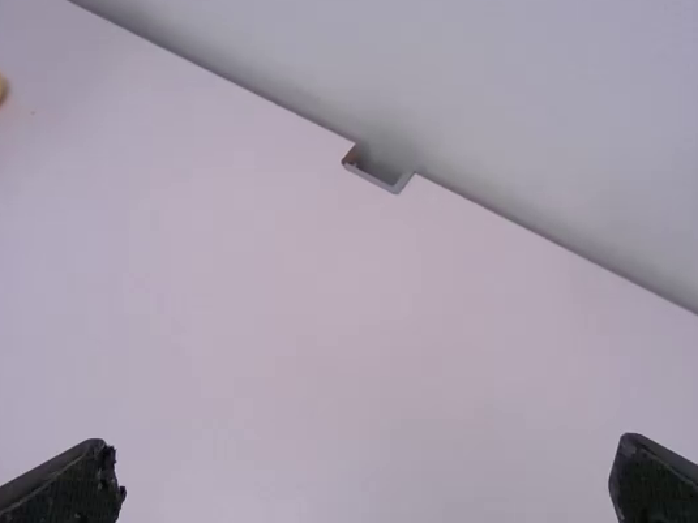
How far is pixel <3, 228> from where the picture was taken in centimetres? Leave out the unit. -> 45.1
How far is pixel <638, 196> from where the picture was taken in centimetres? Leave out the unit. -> 37.7
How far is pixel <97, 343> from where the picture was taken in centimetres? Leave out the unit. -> 39.7
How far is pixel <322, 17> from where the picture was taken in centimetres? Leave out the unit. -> 43.4
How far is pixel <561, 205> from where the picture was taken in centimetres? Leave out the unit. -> 42.8
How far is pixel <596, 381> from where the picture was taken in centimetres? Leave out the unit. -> 37.8
